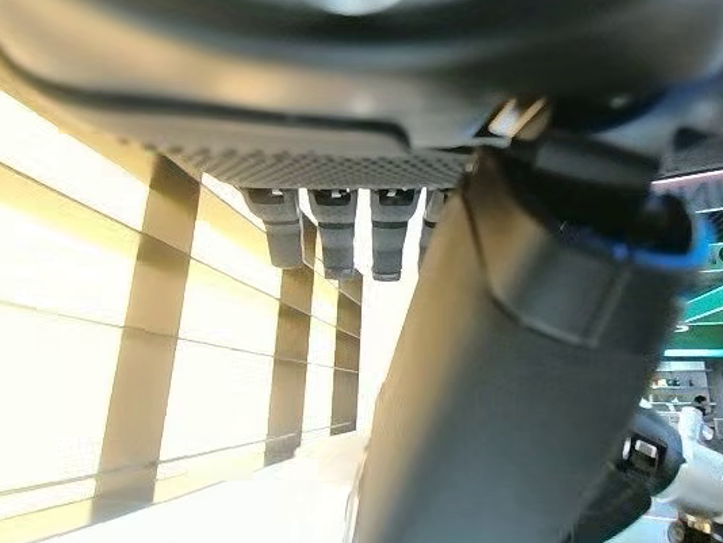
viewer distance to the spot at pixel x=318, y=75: 1.9 inches
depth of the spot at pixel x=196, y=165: 2.9 inches
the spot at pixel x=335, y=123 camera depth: 2.2 inches
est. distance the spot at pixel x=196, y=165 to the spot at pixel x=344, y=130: 1.2 inches
